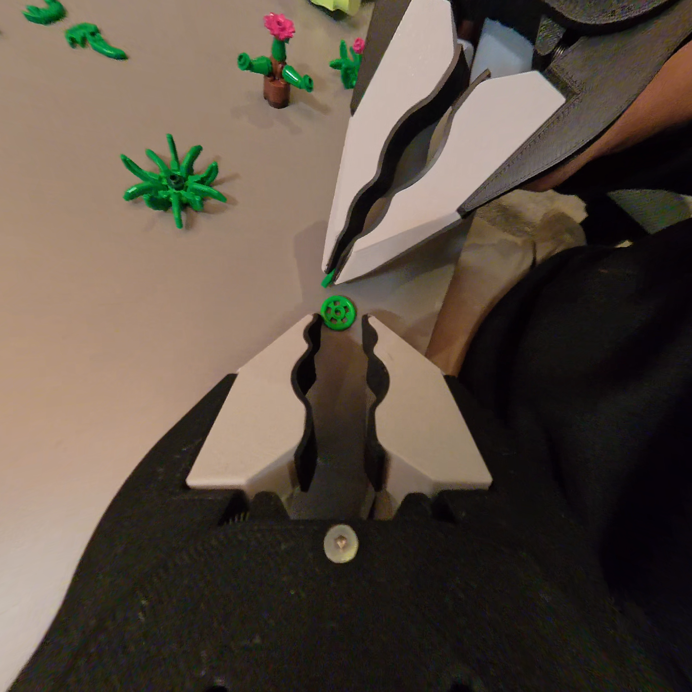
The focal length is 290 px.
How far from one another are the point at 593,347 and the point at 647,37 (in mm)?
117

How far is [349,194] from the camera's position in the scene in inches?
4.88

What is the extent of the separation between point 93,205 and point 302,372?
135mm

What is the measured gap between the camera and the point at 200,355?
0.135 meters

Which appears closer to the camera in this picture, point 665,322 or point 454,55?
point 454,55

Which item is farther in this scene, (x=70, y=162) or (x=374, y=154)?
(x=70, y=162)

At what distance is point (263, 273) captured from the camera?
154 mm

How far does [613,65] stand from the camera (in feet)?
0.265

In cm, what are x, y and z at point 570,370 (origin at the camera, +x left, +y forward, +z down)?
(-11.3, 14.6, 1.2)

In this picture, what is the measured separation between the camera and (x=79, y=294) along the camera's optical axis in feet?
0.418

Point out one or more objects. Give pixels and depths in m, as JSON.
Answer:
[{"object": "bare forearm", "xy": [652, 108], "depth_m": 0.115}, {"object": "spiky green plant assembly", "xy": [173, 181], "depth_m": 0.142}, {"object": "beige tabletop", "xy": [112, 299], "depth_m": 0.131}, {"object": "pink flower", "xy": [278, 61], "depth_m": 0.161}]

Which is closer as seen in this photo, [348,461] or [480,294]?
[348,461]

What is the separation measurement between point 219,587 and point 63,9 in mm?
276

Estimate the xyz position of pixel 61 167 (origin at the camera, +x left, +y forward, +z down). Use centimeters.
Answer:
(13.5, 13.8, -8.5)

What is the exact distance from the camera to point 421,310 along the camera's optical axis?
0.575 ft

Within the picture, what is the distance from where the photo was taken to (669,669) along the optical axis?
0.100m

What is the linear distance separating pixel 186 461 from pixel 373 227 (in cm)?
10.6

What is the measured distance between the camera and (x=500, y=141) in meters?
0.096
